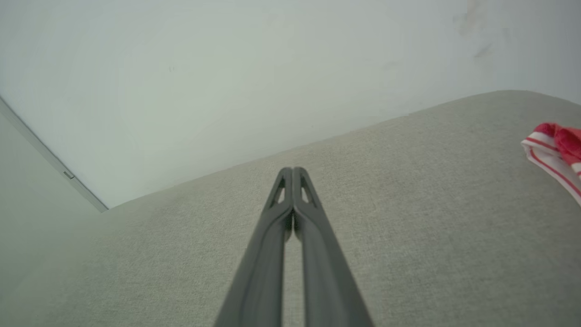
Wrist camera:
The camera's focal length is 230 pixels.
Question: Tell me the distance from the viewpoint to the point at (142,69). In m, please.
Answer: 0.616 m.

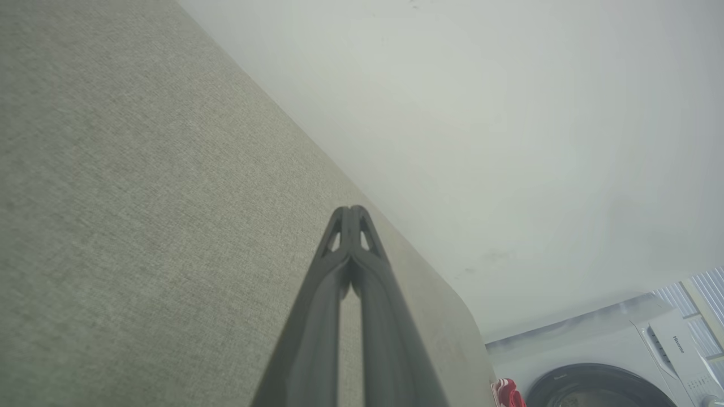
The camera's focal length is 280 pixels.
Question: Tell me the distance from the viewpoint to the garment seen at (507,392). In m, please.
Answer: 0.512 m.

